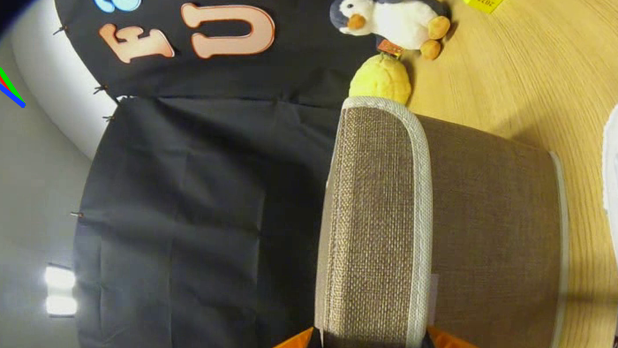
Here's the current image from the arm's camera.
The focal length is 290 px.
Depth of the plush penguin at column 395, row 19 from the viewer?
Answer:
41.9 cm
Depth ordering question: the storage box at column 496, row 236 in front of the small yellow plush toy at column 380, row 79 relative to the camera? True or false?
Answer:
true
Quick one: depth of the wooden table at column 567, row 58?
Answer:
16.6 cm
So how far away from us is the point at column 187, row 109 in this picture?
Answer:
120.9 cm
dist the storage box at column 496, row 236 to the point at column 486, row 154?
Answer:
6.3 cm
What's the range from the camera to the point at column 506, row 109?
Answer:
26.1 cm
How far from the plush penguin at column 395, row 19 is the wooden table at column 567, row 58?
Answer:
32.1 cm
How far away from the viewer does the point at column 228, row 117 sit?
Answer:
118.9 cm
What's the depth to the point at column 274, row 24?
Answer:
78.9 cm
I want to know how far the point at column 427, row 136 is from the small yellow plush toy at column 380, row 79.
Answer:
41.3 cm
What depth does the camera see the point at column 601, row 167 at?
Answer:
12.9 cm
